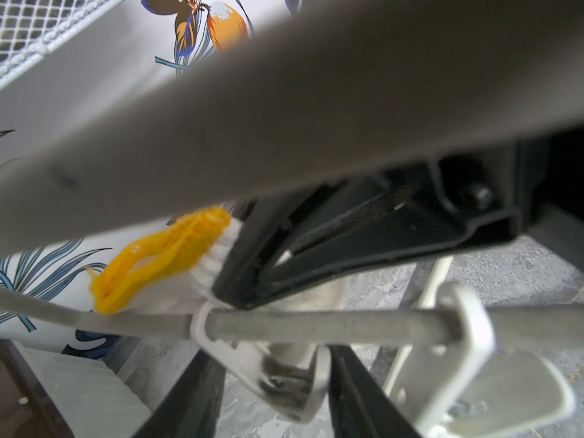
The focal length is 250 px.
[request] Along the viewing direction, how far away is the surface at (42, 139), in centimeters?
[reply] about 22.9 cm
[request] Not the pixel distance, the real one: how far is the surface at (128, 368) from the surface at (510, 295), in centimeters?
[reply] about 47.8 cm
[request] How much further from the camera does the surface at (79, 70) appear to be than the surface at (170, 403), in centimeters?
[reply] about 17.4 cm
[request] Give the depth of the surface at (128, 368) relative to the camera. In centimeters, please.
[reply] about 33.7 cm
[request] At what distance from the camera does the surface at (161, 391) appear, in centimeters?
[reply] about 31.3 cm
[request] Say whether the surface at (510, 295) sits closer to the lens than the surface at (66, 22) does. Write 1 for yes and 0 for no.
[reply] 0
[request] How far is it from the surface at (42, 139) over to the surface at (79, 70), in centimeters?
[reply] about 7.7 cm
